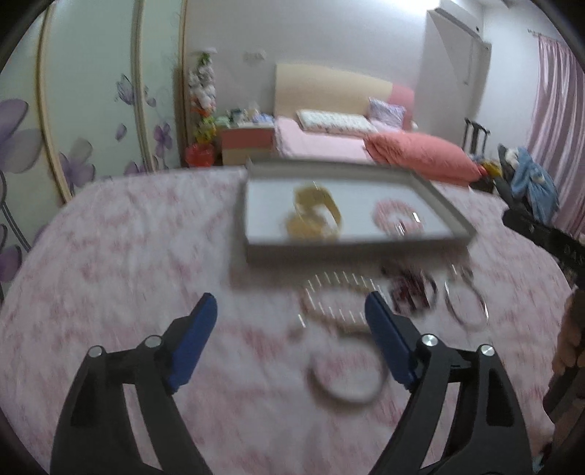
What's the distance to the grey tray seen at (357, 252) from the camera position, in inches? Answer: 8.9 in
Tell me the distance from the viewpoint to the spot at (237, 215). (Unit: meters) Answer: 0.284 m
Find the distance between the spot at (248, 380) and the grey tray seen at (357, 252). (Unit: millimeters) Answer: 159 mm
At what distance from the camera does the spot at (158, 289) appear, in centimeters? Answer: 18.7 cm
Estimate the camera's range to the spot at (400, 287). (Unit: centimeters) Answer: 21.3 cm
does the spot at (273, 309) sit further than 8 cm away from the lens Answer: Yes
